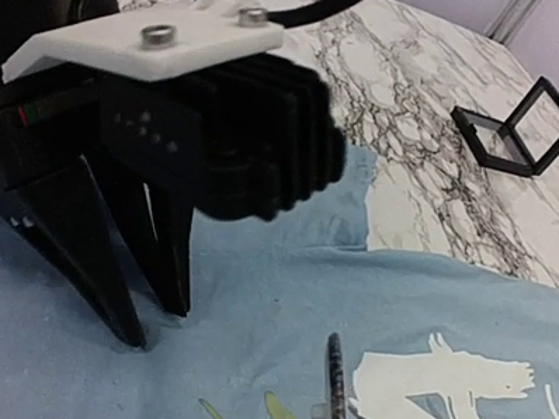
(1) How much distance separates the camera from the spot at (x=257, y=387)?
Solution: Around 7.3 in.
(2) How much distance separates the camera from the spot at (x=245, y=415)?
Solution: Around 7.0 in.
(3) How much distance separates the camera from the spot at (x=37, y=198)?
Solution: Around 5.1 in.
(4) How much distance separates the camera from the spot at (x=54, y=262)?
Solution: Around 6.4 in.
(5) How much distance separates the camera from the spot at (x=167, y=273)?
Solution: Around 7.0 in.
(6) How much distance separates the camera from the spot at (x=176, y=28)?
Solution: Around 3.7 in.
